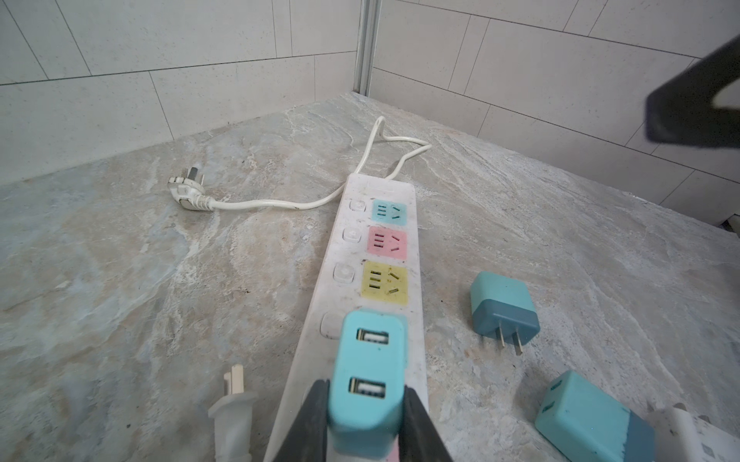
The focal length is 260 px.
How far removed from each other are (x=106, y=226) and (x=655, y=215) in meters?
0.69

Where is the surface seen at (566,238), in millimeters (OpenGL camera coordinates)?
(251, 3, -314)

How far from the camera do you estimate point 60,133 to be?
29.4 cm

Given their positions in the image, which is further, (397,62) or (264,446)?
(397,62)

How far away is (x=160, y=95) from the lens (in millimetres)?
350

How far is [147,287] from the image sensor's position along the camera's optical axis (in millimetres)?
196

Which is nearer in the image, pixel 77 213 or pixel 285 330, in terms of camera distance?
pixel 285 330

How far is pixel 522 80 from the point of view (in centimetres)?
48.7

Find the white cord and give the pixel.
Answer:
[260, 204]

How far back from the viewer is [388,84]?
0.63 meters

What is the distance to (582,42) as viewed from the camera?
1.383ft

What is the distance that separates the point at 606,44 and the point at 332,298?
0.57 metres

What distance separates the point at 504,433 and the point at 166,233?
30.0cm

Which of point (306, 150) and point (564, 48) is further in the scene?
point (564, 48)

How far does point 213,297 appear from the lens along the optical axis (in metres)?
0.20

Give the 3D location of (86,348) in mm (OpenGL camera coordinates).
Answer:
(-171, -62, -161)

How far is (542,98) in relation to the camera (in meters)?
0.48

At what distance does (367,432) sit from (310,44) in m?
0.59
